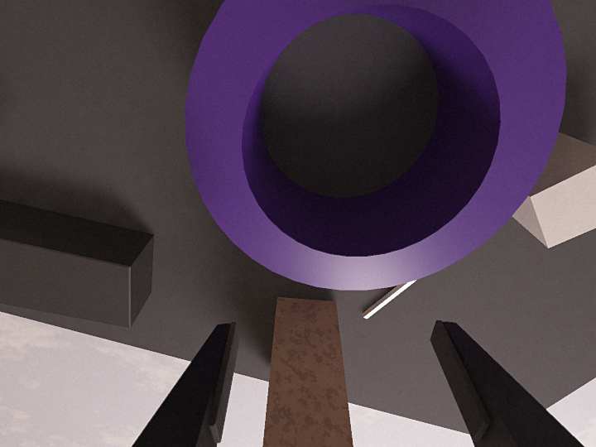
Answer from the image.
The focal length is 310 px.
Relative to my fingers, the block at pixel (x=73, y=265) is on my left.
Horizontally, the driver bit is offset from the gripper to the right.
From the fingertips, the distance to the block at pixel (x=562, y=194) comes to 10.4 centimetres.
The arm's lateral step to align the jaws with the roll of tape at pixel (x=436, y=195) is 4.2 centimetres to the right.
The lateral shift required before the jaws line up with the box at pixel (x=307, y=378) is 0.6 centimetres to the left.
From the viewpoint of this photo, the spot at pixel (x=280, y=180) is 13.9 centimetres away.
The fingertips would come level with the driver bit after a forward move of 7.3 centimetres.
